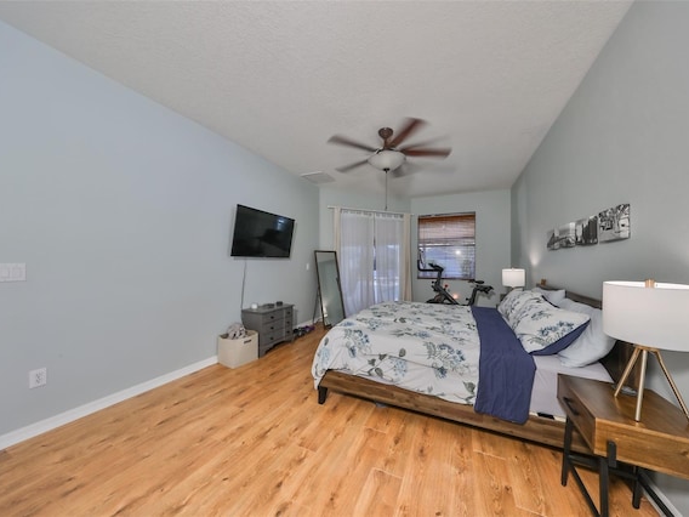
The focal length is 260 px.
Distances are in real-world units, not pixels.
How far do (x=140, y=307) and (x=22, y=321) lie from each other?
0.68 metres

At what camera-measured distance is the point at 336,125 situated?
9.01ft

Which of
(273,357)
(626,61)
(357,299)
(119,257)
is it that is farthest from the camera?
(357,299)

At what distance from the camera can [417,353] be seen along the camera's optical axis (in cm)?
190

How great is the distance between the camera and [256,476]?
151cm

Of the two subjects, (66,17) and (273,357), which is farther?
(273,357)

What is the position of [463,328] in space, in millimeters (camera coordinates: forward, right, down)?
(2212, 1061, 611)

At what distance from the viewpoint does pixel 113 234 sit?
89.9 inches

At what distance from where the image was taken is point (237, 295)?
3420mm

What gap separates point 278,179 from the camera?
3991 mm

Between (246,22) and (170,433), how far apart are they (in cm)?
279

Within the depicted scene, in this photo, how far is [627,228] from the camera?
1.47 metres

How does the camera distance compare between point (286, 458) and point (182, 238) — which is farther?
point (182, 238)

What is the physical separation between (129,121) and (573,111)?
3858 millimetres

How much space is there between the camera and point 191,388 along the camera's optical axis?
8.30 feet

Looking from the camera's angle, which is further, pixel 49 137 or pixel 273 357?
pixel 273 357

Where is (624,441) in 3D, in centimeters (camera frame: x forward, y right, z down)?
(95, 110, 71)

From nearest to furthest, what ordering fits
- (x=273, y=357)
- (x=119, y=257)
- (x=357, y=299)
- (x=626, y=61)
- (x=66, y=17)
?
(x=626, y=61) → (x=66, y=17) → (x=119, y=257) → (x=273, y=357) → (x=357, y=299)

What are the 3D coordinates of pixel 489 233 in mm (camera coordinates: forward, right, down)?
(4958, 2893, -492)

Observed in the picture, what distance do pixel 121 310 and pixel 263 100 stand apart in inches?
88.2

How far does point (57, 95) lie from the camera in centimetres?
200

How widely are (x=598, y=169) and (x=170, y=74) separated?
3.35 m

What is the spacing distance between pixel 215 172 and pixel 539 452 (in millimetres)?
3843
